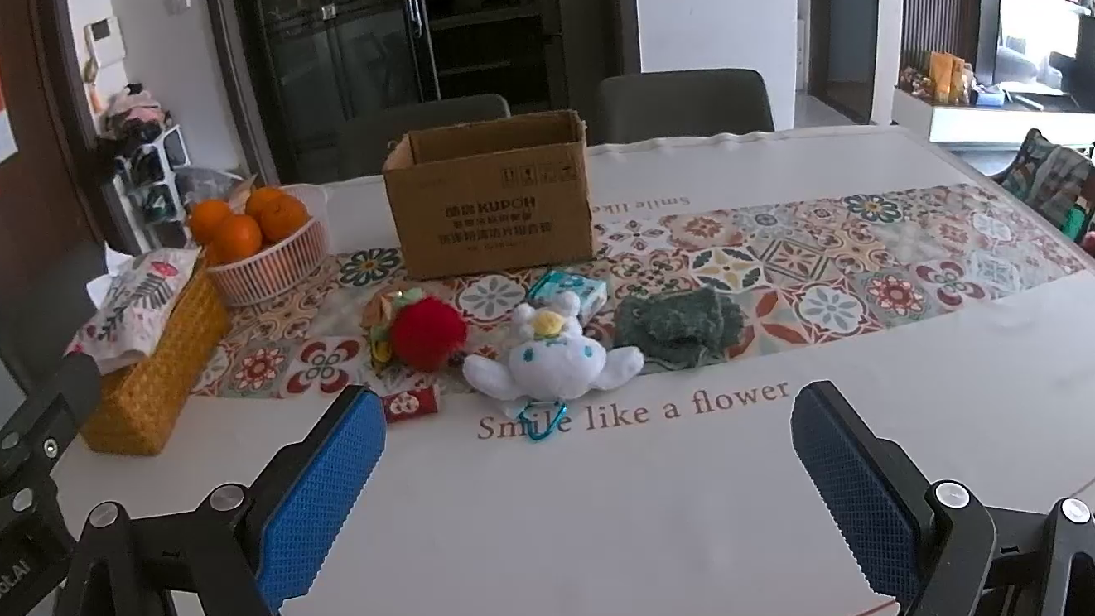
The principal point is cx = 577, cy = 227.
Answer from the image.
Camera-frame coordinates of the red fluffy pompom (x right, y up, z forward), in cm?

(-14.9, -8.4, 46.1)

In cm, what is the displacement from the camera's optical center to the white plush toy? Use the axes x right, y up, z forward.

(-2.8, -9.8, 41.3)

